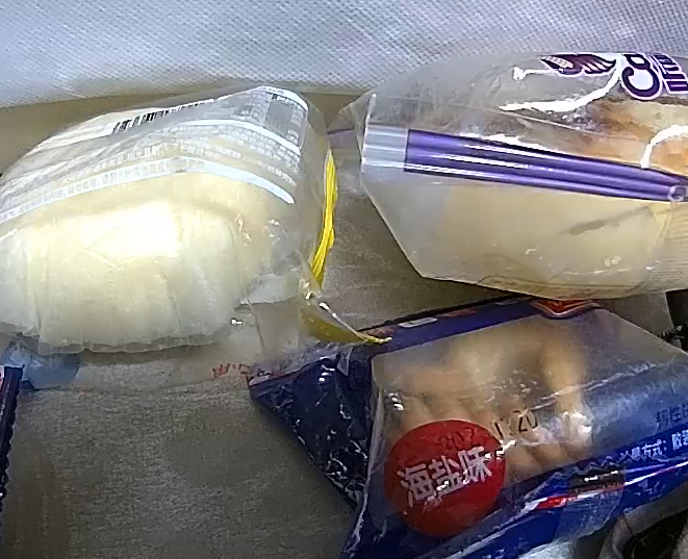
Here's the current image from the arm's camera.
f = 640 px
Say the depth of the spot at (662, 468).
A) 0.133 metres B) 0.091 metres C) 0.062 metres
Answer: B) 0.091 metres
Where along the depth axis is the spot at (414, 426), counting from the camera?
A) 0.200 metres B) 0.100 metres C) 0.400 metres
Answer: B) 0.100 metres
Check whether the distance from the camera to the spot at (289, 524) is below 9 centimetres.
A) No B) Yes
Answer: A) No
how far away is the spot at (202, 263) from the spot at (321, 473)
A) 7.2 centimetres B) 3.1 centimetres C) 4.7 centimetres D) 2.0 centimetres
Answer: C) 4.7 centimetres
